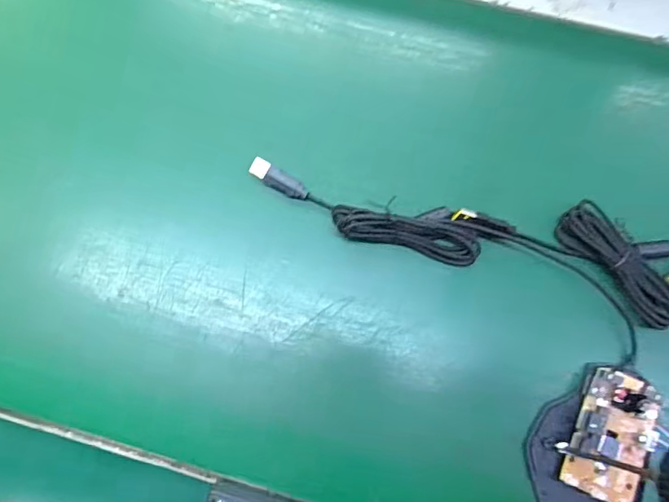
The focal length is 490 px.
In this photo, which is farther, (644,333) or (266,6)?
(266,6)

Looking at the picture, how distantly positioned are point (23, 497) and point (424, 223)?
0.33 meters

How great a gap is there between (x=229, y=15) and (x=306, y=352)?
278 millimetres

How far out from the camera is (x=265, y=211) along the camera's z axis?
0.36m

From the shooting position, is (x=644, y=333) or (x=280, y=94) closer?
(x=644, y=333)

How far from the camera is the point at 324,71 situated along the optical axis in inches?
15.37

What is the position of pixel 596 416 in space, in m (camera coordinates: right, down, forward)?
(0.167, 0.106, 0.323)

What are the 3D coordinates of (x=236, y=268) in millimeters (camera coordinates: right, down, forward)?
(-72, 13, 351)

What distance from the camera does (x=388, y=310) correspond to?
13.68 inches

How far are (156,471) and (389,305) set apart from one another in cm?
19.4

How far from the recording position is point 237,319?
34.3 centimetres

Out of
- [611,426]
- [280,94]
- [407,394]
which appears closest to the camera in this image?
[611,426]

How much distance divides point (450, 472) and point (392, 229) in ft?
0.72

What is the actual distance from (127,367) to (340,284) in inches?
8.29

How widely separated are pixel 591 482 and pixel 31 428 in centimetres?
37.1

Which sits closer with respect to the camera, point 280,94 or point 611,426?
point 611,426

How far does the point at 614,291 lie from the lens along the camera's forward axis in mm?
344

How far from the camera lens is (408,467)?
434mm

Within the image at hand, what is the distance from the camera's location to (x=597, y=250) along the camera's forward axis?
0.34 meters

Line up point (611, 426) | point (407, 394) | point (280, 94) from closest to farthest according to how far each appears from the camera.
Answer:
point (611, 426), point (280, 94), point (407, 394)

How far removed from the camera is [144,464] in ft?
1.07

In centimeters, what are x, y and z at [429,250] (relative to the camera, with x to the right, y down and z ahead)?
(6.8, -0.1, 35.9)

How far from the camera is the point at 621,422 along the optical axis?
32.8 centimetres
